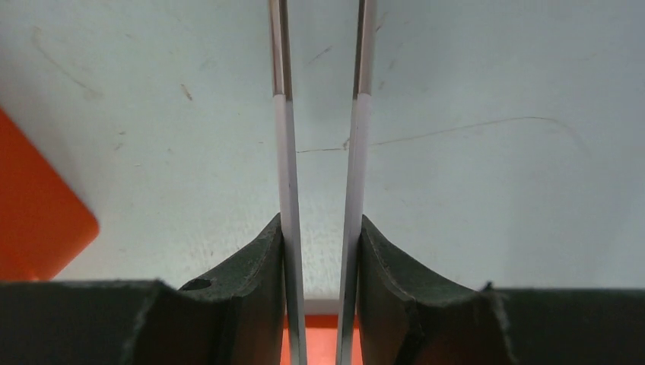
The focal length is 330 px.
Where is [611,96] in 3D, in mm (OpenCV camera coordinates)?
(150, -45, 170)

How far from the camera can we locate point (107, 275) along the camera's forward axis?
222 mm

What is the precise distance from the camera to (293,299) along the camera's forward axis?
4.66 inches

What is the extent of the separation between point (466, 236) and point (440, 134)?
72 millimetres

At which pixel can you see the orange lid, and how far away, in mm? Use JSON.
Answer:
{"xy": [34, 205], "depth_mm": 170}

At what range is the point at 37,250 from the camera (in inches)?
6.40

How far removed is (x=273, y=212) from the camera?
0.200 meters

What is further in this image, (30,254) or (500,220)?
(500,220)

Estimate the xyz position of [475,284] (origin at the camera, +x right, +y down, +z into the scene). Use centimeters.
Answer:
(10.4, 7.1, 22.5)

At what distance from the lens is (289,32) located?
6.17 inches

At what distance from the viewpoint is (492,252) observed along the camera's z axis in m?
0.213

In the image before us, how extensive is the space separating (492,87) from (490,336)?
166mm

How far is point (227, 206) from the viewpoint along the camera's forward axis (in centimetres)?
19.8

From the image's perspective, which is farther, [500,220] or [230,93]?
[500,220]

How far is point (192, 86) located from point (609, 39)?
0.684 ft

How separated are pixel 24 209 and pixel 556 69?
0.913 ft

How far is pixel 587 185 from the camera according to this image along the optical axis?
19.3 cm

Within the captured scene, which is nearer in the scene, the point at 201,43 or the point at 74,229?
the point at 201,43
